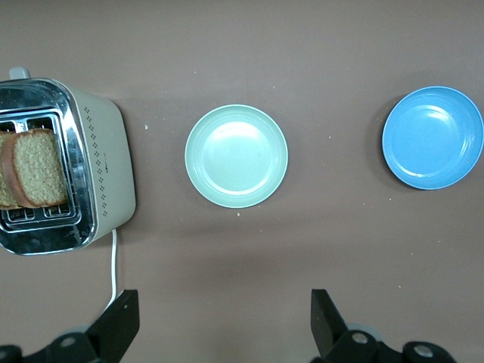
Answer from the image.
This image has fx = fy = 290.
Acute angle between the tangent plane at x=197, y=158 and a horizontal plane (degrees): 23
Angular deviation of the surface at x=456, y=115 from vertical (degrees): 79
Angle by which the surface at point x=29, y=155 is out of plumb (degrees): 14
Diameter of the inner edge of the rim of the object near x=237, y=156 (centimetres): 18.5
